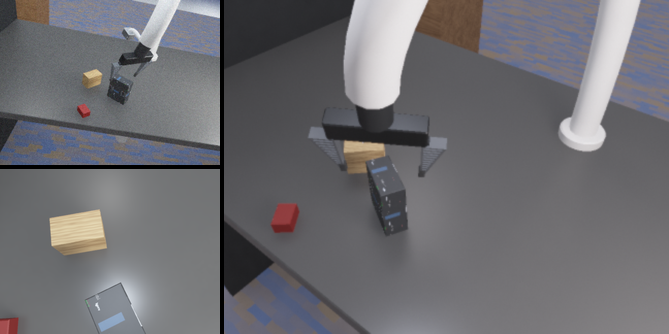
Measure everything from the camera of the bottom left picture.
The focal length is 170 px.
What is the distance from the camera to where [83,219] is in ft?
0.719

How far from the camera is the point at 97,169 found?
301mm

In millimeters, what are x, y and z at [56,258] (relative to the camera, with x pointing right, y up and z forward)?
(-83, -11, 262)

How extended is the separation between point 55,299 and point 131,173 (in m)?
0.243

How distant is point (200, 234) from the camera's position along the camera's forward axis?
0.852ft

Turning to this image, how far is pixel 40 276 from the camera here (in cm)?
25.6

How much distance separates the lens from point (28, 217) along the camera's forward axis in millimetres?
283

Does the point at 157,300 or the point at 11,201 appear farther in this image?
the point at 11,201

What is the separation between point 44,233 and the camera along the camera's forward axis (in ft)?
0.899

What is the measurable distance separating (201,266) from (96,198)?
7.76 inches

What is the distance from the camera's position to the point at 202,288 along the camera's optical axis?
239 millimetres

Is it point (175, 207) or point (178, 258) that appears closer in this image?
point (178, 258)

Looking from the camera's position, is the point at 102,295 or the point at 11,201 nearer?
the point at 102,295

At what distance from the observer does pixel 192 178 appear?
11.26 inches

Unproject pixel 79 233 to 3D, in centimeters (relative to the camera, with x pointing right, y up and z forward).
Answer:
(-3.9, 2.3, 21.4)

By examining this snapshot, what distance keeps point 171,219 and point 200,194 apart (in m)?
0.067

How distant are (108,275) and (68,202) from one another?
142 millimetres

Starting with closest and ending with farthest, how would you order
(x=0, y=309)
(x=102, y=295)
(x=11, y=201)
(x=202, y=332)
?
(x=102, y=295) → (x=202, y=332) → (x=0, y=309) → (x=11, y=201)

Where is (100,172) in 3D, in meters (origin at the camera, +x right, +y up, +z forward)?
(-0.016, 0.140, 0.299)

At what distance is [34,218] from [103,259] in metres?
0.137

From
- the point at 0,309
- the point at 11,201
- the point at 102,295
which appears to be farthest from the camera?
the point at 11,201

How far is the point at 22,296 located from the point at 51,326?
0.063m

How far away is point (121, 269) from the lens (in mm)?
252
